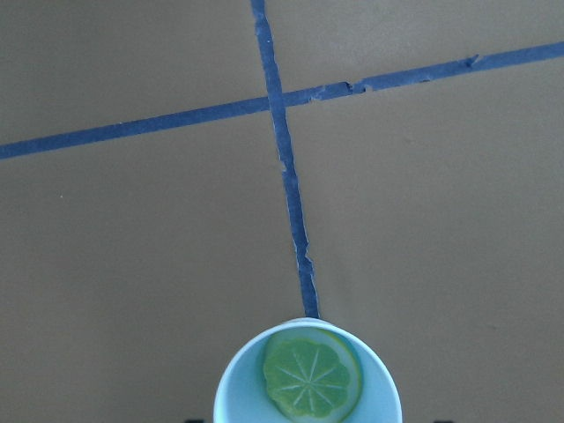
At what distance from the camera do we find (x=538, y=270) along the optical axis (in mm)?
249

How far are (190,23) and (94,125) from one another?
9.5 cm

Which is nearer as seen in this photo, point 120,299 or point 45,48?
point 120,299

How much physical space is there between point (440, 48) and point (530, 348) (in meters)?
0.196

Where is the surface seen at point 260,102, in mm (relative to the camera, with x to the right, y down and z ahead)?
(-15, -71, 270)

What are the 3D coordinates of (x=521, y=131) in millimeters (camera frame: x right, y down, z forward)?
(151, -50, 259)

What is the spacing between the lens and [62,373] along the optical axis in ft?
0.841

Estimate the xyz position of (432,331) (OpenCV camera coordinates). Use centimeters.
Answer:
(9.1, 7.4, 24.8)

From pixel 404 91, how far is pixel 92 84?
0.209 m

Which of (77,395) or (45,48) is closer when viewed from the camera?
(77,395)

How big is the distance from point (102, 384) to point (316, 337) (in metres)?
0.140

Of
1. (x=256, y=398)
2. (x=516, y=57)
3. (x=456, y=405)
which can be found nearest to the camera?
(x=256, y=398)

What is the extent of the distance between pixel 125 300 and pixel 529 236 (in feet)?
0.840

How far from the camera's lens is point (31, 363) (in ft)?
0.846

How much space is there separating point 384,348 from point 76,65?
0.276 metres

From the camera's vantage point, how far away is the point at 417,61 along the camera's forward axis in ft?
0.877

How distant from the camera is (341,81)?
0.880 ft

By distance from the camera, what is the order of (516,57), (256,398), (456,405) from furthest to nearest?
(516,57) → (456,405) → (256,398)

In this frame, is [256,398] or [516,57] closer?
[256,398]

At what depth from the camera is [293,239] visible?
0.259 m

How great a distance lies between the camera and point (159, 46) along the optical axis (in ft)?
0.910

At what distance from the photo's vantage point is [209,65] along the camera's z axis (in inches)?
10.78

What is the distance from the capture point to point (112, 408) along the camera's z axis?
25.2cm
